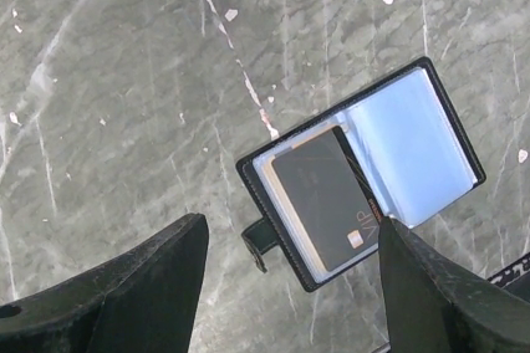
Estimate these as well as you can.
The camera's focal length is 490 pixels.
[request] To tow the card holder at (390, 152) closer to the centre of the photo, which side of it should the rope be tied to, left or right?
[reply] left
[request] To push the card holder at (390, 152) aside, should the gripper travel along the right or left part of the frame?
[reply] right
